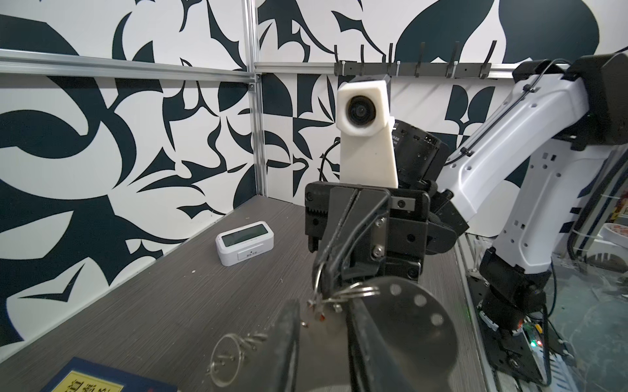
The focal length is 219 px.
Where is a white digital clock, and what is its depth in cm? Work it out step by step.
Location: (244, 242)
Endpoints: (240, 227), (250, 258)
Span in pixels = √((250 - 240)² + (258 - 227)²) = 33 px
Physical span ≈ 8.4 cm
Depth = focal length · physical span / span in pixels = 219 · 8.4 / 33 = 55.7 cm
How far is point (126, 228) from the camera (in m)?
0.502
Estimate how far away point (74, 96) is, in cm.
39.2
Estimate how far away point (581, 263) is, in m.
0.589
